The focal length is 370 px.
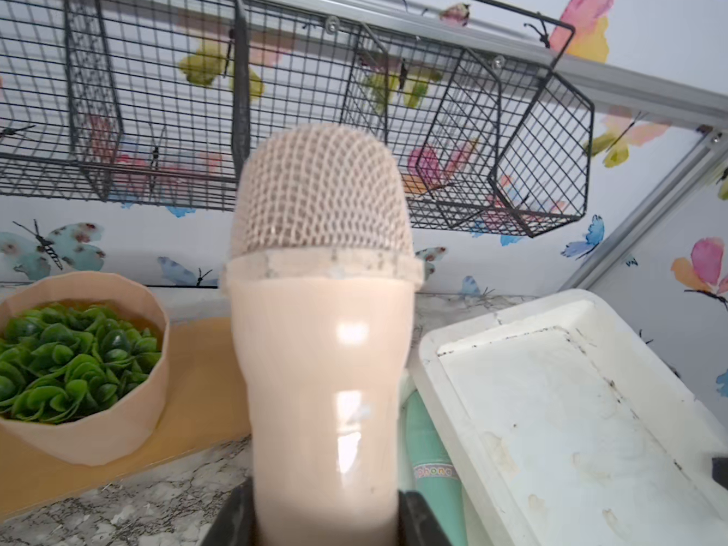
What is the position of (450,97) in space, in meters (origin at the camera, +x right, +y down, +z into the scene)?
(0.096, -0.188, 0.452)

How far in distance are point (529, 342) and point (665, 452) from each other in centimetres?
11.6

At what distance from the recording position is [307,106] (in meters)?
0.41

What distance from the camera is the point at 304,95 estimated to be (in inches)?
15.97

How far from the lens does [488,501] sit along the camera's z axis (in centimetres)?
23.0

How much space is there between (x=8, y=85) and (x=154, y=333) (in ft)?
0.88

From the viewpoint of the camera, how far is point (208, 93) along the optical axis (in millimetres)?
395

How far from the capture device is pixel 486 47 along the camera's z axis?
15.35 inches

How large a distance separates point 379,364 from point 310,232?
0.03 meters

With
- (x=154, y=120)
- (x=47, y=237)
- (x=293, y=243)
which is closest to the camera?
(x=293, y=243)

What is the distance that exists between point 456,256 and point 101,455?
585 mm

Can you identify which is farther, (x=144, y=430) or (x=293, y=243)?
(x=144, y=430)

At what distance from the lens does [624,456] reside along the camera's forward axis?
28.6 centimetres

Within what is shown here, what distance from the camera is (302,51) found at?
378 mm

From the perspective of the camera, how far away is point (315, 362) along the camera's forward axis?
0.07 metres

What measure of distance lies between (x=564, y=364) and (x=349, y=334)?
312 mm

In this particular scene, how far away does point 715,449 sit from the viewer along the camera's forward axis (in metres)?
0.28

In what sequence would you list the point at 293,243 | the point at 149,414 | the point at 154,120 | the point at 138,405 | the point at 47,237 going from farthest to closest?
the point at 47,237 → the point at 154,120 → the point at 149,414 → the point at 138,405 → the point at 293,243

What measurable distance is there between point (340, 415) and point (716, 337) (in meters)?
0.74

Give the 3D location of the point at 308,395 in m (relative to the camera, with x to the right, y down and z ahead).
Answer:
(-0.011, 0.023, 0.071)

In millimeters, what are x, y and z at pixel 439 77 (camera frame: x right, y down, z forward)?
(79, -199, 428)

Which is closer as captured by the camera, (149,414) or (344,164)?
(344,164)

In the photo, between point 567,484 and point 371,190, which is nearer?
point 371,190
